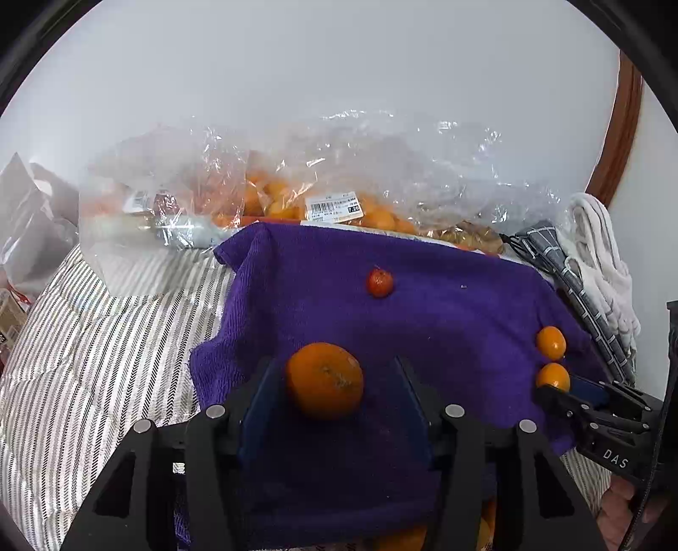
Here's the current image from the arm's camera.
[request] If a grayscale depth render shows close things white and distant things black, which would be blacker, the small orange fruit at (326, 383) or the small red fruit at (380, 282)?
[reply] The small red fruit.
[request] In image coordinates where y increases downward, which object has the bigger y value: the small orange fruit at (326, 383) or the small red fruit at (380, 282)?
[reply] The small orange fruit.
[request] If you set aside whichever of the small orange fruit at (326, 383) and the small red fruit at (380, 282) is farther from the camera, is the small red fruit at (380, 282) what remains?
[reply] No.
